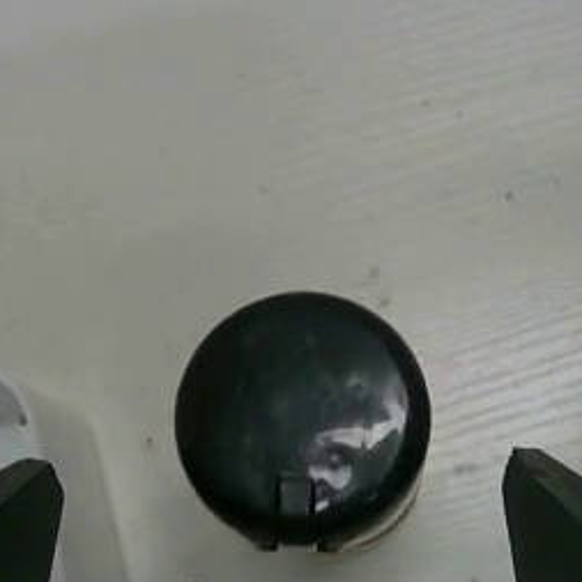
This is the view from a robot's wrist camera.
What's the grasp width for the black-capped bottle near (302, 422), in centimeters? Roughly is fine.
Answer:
approx. 4 cm
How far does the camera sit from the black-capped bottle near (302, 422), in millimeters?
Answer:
approx. 142 mm
